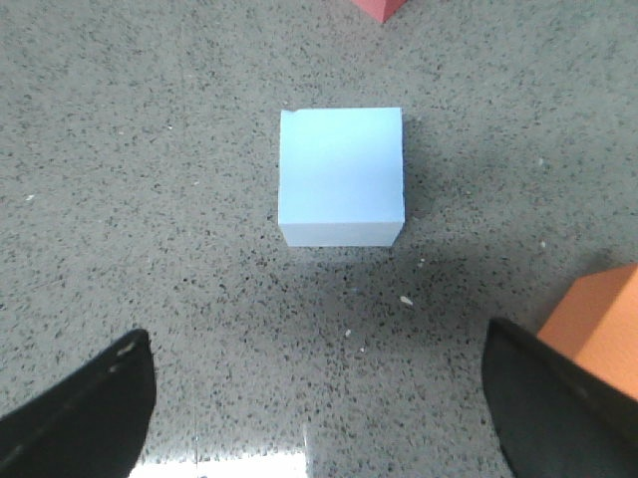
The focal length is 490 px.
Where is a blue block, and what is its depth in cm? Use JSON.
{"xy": [340, 154], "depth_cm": 24.3}
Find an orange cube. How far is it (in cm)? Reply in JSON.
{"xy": [592, 326], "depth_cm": 22.0}
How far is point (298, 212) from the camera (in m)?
0.236
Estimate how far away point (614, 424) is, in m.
0.072
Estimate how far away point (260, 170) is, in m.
0.303
